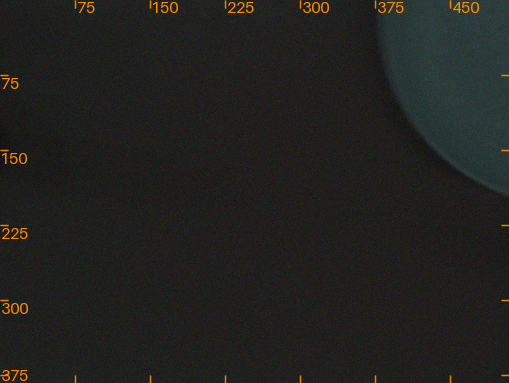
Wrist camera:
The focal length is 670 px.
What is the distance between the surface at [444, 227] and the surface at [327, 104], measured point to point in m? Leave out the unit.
0.115
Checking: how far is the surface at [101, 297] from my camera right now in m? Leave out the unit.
0.549
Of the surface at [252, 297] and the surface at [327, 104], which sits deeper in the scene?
surface at [252, 297]
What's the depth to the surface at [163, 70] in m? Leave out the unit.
0.470
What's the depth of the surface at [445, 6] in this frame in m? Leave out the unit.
0.390
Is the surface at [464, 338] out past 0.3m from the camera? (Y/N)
Y
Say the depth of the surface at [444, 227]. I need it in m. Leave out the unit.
0.444
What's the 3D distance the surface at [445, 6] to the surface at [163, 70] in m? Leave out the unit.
0.195
